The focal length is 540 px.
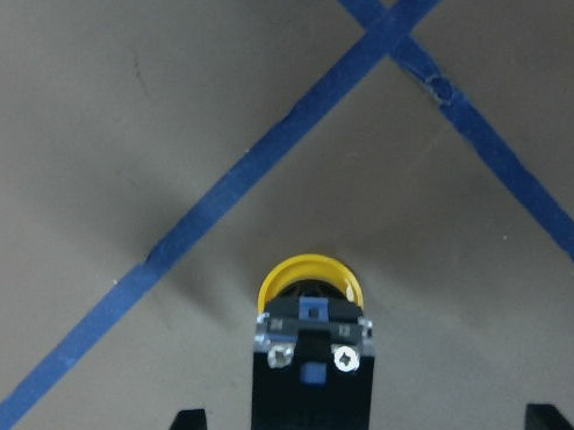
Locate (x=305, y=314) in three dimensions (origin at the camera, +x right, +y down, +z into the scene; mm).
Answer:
(5, 27, 147)

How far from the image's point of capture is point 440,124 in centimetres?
18.8

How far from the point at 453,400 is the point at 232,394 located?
0.087 m

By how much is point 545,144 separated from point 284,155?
0.093m

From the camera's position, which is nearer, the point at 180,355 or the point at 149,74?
the point at 149,74

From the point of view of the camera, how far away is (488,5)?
0.589ft

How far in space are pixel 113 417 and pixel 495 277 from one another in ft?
0.521

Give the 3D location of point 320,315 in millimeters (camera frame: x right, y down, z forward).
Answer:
(9, 28, 147)

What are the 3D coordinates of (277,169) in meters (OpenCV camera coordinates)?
(-0.003, -0.016, 0.194)

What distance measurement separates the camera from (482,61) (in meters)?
0.183

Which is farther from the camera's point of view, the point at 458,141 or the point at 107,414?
the point at 107,414

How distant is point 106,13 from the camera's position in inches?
7.32

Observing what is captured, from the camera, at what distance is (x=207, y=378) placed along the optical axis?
211 mm

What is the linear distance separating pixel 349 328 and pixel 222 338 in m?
0.083

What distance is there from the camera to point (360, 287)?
0.660 feet

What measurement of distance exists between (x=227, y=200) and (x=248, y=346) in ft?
0.189

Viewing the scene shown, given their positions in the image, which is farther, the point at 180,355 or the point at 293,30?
the point at 180,355

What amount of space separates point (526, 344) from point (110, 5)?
7.66 inches

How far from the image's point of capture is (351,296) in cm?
19.6

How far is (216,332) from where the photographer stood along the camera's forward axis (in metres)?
0.207

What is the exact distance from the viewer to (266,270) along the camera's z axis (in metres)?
0.202
